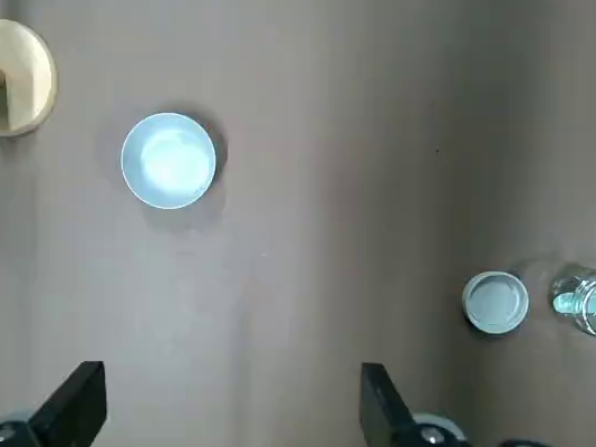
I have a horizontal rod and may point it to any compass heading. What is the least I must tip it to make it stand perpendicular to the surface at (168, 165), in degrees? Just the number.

88

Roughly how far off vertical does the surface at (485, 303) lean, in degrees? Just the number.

88

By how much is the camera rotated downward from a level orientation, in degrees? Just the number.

84

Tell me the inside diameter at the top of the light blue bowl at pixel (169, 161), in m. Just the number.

0.113

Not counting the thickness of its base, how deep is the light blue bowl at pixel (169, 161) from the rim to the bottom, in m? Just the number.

0.022

